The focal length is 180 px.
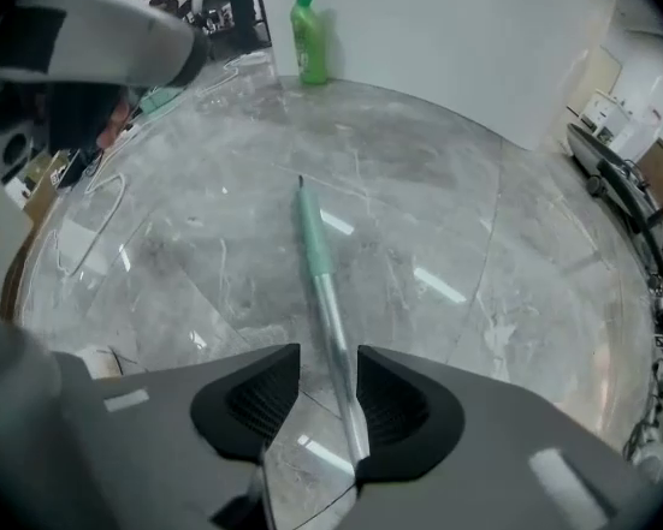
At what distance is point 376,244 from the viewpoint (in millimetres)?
155

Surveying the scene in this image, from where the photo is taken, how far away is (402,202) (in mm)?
172

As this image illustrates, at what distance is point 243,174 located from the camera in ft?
0.658

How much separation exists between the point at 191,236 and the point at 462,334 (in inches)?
11.01

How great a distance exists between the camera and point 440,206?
169mm

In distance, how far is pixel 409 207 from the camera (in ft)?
0.556

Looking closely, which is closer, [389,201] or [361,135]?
[389,201]

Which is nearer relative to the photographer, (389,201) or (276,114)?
(389,201)

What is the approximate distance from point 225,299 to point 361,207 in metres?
0.152

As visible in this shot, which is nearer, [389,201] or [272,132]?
[389,201]

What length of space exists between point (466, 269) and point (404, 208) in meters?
0.083

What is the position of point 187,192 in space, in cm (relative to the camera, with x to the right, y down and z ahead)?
(-19.7, -9.9, 19.8)

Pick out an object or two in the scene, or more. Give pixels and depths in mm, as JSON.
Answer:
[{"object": "handle", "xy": [311, 244], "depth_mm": 152}]

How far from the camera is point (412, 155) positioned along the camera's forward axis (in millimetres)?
202

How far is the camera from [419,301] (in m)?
0.135

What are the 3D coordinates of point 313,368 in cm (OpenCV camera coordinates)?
(-1.3, 7.6, 12.1)

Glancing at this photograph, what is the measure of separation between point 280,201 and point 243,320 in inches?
4.80

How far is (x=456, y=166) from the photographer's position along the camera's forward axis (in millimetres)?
194
